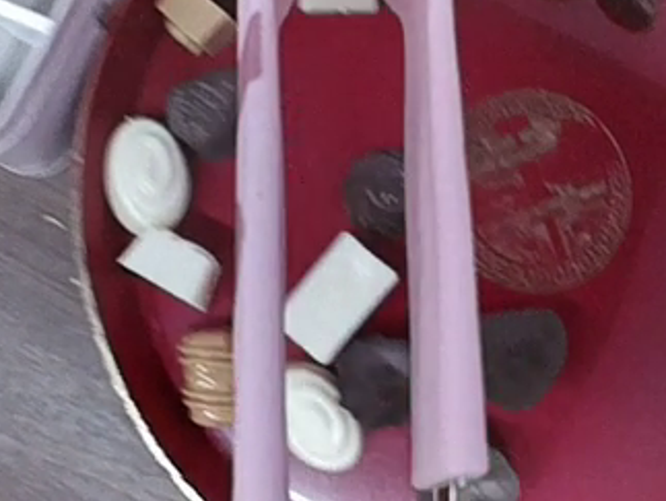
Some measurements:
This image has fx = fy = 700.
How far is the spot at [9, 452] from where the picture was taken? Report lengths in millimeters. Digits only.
235
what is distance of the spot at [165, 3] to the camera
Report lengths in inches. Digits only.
8.6
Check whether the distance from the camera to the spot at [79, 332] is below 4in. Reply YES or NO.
NO
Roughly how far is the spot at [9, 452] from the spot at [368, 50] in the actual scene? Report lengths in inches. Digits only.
7.7
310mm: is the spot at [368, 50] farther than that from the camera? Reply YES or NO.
NO
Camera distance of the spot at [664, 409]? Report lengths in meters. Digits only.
0.231
